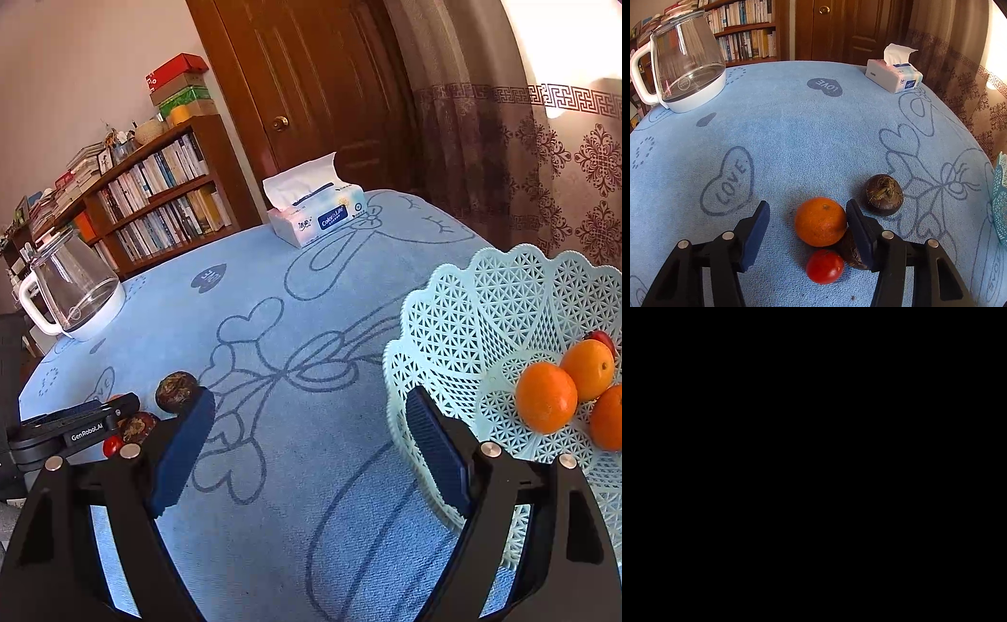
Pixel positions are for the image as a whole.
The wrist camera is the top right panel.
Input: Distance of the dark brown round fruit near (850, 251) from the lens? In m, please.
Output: 0.098 m
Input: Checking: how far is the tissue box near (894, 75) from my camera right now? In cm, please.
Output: 28.5 cm
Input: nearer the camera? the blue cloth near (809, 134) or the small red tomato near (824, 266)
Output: The small red tomato
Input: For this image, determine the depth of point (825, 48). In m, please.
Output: 1.059 m
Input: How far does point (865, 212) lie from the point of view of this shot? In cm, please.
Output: 14.1 cm
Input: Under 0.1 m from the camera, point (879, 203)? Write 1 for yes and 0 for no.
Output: 0
